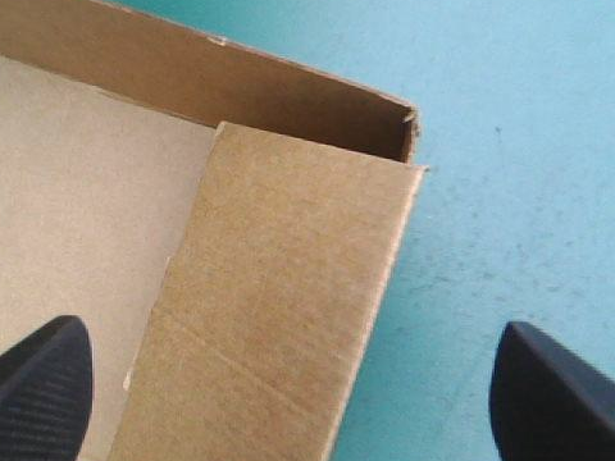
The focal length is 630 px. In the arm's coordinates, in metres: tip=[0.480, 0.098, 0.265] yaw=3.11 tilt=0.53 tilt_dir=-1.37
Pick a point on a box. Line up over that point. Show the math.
Box: at (65, 168)
Where the gripper would land: (320, 337)
Error right in the picture: about -0.142 m
Error up in the picture: about 0.076 m
Picture right, in the arm's axes = (cos(yaw), sin(yaw)) = (cos(3.11), sin(3.11)) = (-1.000, 0.032)
Picture up, in the arm's axes = (-sin(yaw), cos(yaw)) = (-0.032, -1.000)
Move = error right * picture right + error up * picture up = -0.142 * (-1.000, 0.032) + 0.076 * (-0.032, -1.000) = (0.140, -0.081) m
Target = tip + move = (0.480, 0.098) + (0.140, -0.081) = (0.620, 0.017) m
Distance to move = sqrt(0.140^2 + (-0.081)^2) = 0.162 m
Lined up before the move (within 0.02 m)? 0.162 >= 0.02, so no
